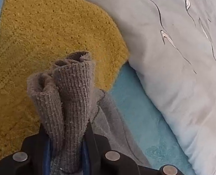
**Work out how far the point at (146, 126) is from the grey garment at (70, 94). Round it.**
It's about 27 centimeters.

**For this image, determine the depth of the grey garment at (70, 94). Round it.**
It's 10 centimeters away.

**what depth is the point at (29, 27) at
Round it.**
Looks like 18 centimeters.

